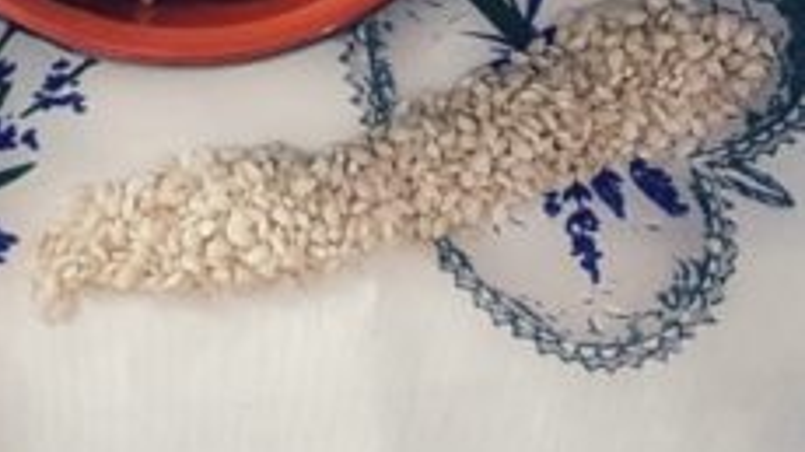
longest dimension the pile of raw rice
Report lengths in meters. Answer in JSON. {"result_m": 0.155}
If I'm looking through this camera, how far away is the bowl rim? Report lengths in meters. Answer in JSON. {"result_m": 0.723}
